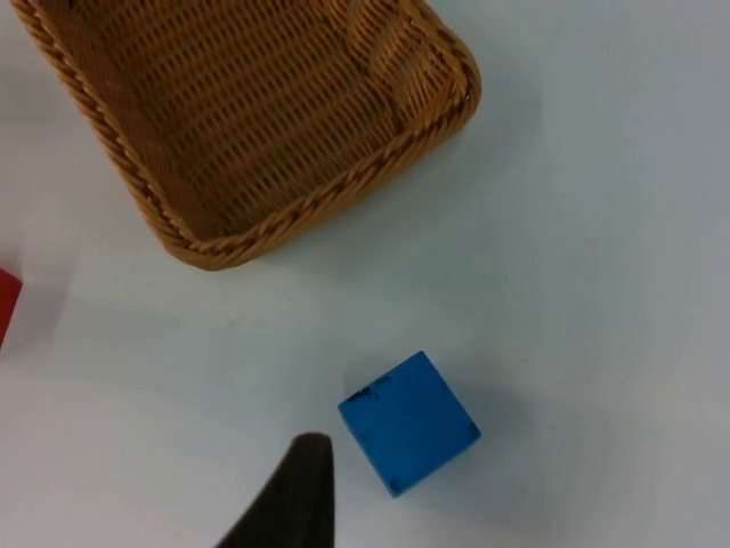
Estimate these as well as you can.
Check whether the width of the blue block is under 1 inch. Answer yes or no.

no

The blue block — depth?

12.9 inches

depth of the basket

16.7 inches

